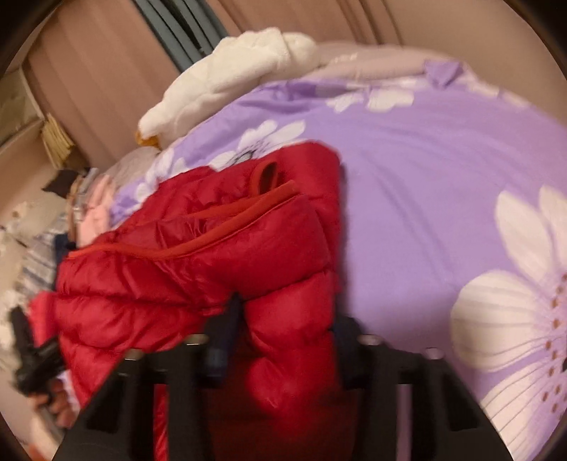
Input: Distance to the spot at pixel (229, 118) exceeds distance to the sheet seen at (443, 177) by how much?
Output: About 10.4 inches
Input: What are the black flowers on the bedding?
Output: The large flowers on the bedding are white, not black.
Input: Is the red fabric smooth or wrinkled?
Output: Wrinkled
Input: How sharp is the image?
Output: Soft and somewhat blurry
